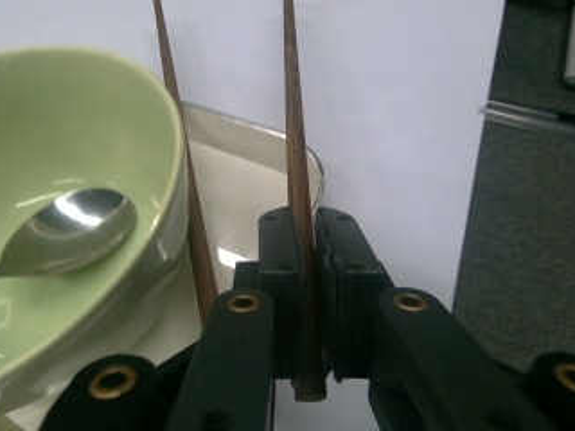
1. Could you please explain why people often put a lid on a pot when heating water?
A lid keeps heat and steam in, so the water boils sooner.
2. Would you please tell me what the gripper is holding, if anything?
The gripper is holding a brown wooden chopstick between its jaws.
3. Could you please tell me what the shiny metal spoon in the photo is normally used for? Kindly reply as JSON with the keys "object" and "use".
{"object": "spoon", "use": "scooping, stirring and eating food"}
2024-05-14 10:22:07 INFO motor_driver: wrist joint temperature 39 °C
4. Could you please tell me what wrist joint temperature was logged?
39 °C
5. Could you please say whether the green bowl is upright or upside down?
Upright
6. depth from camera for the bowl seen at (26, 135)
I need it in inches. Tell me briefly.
5.8 inches, roughly.
